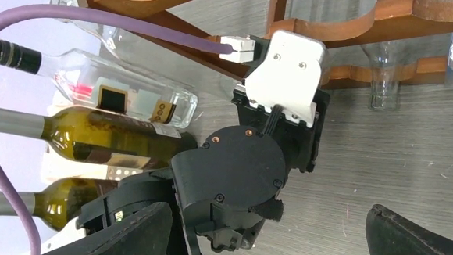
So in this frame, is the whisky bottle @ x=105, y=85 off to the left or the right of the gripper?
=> left
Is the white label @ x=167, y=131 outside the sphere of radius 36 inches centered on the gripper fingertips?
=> Nope
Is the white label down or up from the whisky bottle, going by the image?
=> down
